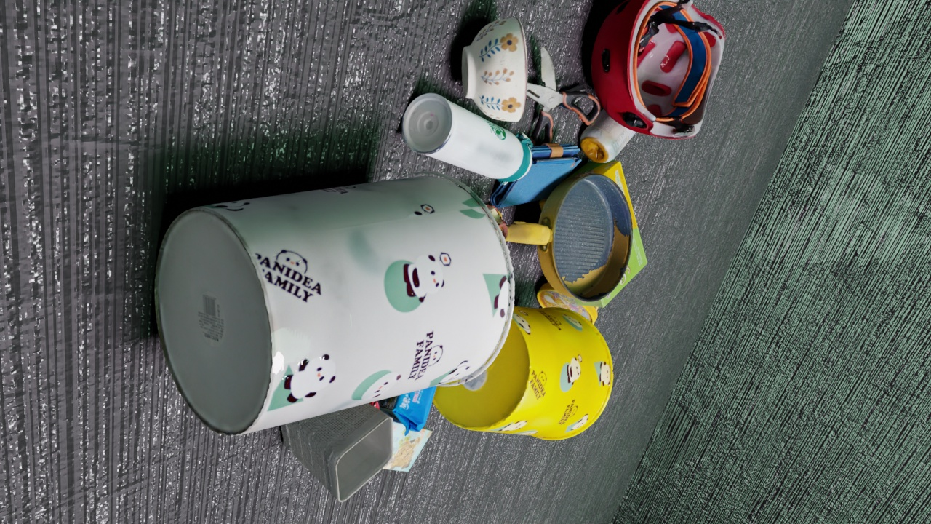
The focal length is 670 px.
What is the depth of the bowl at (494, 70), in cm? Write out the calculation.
Edge pixels: (496, 19), (496, 120)
Real size across the line of sight: about 11.4 cm
Size in pixels = 120 - 19 = 101 px
Distance = focal length * real size / size in pixels = 670 * 11.4 / 101 = 75.6 cm
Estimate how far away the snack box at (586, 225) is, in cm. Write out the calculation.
Edge pixels: (592, 163), (592, 306)
Real size across the line of sight: about 24.5 cm
Size in pixels = 306 - 163 = 143 px
Distance = focal length * real size / size in pixels = 670 * 24.5 / 143 = 114.8 cm
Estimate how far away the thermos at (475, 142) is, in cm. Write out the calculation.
Edge pixels: (403, 113), (531, 165)
Real size across the line of sight: about 16.7 cm
Size in pixels = sqrt((531 - 403)^2 + (165 - 113)^2) = 138 px
Distance = focal length * real size / size in pixels = 670 * 16.7 / 138 = 81.1 cm
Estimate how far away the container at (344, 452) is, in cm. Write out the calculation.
Edge pixels: (281, 426), (348, 498)
Real size across the line of sight: about 11.9 cm
Size in pixels = sqrt((348 - 281)^2 + (498 - 426)^2) = 98 px
Distance = focal length * real size / size in pixels = 670 * 11.9 / 98 = 81.4 cm
